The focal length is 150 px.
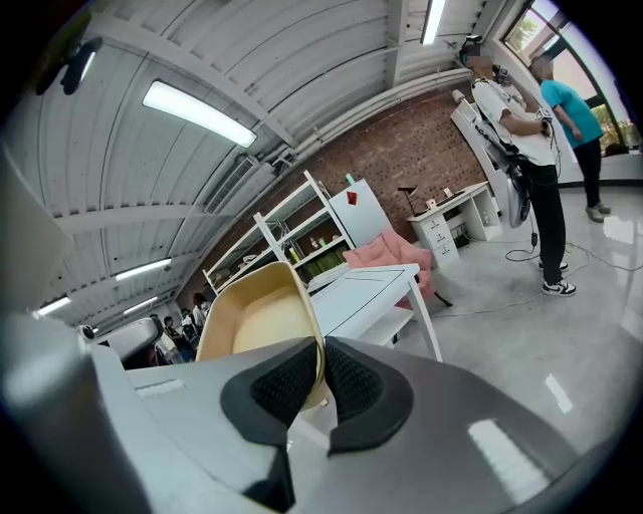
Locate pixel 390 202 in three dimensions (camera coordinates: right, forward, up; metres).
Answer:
(1.142, 2.324, 1.031)

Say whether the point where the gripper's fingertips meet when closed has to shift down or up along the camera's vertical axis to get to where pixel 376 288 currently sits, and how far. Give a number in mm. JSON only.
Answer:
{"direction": "down", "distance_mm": 54}

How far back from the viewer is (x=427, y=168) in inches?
79.04

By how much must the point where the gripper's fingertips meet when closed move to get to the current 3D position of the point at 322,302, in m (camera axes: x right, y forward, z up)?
(0.005, 0.743, -0.172)

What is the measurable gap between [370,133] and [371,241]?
2026 millimetres

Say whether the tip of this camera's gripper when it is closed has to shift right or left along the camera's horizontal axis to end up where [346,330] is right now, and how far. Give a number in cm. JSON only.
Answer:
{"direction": "right", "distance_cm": 8.6}

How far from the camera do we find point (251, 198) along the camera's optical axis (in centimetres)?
277.7

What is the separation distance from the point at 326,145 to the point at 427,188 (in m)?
1.927

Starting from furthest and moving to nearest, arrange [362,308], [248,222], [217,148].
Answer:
[248,222] > [217,148] > [362,308]

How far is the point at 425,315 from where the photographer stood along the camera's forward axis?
59.9 cm

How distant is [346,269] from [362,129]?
2472 mm

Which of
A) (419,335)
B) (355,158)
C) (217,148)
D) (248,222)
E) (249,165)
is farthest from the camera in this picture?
(248,222)

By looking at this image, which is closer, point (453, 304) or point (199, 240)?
point (453, 304)

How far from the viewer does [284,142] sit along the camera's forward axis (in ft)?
7.093

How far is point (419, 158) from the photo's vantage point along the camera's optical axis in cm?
199.8

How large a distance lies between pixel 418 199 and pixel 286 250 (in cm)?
255.6

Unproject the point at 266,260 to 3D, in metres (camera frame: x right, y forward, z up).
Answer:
(-1.216, 3.198, 0.064)

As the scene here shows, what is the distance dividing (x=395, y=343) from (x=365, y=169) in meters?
2.587

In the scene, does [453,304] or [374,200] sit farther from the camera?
[374,200]

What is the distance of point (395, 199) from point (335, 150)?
137.0 centimetres

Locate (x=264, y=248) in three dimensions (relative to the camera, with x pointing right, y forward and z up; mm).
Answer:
(-1259, 3181, 327)

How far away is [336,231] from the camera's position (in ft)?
8.703

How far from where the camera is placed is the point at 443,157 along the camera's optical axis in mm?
1864

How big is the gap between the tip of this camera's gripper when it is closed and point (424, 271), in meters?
1.337

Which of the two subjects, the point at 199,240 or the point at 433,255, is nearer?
the point at 433,255

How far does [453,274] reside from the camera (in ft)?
5.025

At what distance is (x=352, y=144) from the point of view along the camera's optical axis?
222.1 cm
